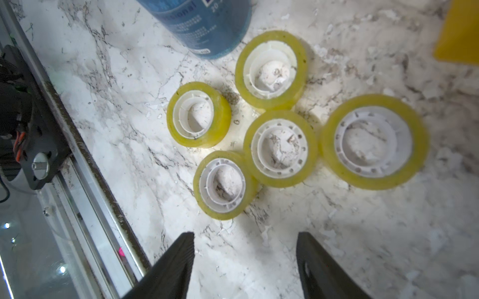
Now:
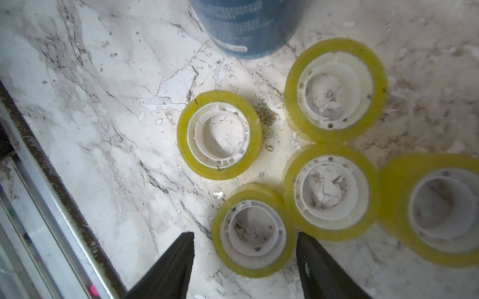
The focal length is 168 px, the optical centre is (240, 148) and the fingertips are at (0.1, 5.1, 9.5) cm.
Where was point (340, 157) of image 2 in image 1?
[281, 119]
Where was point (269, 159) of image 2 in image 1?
[237, 130]
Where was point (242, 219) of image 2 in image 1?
[221, 182]
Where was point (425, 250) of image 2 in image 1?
[365, 183]
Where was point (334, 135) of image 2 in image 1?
[272, 103]
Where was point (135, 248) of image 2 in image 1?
[148, 216]
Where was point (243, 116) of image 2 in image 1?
[209, 98]
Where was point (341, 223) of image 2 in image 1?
[292, 172]
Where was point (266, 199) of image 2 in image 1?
[231, 157]
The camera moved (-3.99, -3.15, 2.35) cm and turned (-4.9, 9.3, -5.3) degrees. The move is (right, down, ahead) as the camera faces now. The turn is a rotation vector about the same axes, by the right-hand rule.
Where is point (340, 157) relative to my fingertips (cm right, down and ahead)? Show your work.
Same point in image 1: (281, 119)
Lens distortion: small
Corrected for the turn = (281, 119) rotated by (4.9, -9.3, 5.3) degrees = (257, 108)
Disparity in x = 257 − 340 = -83 px
Pixels from centre = 257 − 240 = 17 px
Depth = (focal length × move right − pixels from centre × move ahead) / disparity = (168 × (-3.99) − 17 × 2.35) / (-83) = (-670.32 − 39.95) / (-83) = -710.27 / (-83) = 8.6 cm
Right of the camera = (x − centre x) × depth / focal length = (340 − 240) × 8.6 / 168 = 5.1 cm
Down from the camera = (y − centre y) × depth / focal length = (157 − 148) × 8.6 / 168 = 0.5 cm
From the fingertips = (right, down, depth) − fingertips = (5.1, 0.5, 8.6) − (0.1, 5.1, 9.5) = (5.0, -4.6, -0.9) cm
Between the fingers? no
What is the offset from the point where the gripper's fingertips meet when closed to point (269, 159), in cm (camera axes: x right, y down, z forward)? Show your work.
Same point in image 1: (237, 130)
Lens distortion: small
Corrected for the turn = (237, 130) rotated by (4.9, -9.3, 5.3) degrees = (212, 113)
Disparity in x = 212 − 269 = -57 px
Pixels from centre = 212 − 240 = -28 px
Depth = (focal length × move right − pixels from centre × move ahead) / disparity = (168 × (-3.99) − (-28) × 2.35) / (-57) = (-670.32 − (-65.8)) / (-57) = -604.52 / (-57) = 10.6 cm
Right of the camera = (x − centre x) × depth / focal length = (269 − 240) × 10.6 / 168 = 1.8 cm
Down from the camera = (y − centre y) × depth / focal length = (159 − 148) × 10.6 / 168 = 0.7 cm
From the fingertips = (right, down, depth) − fingertips = (1.8, 0.7, 10.6) − (0.1, 5.1, 9.5) = (1.7, -4.4, 1.1) cm
Between the fingers? no
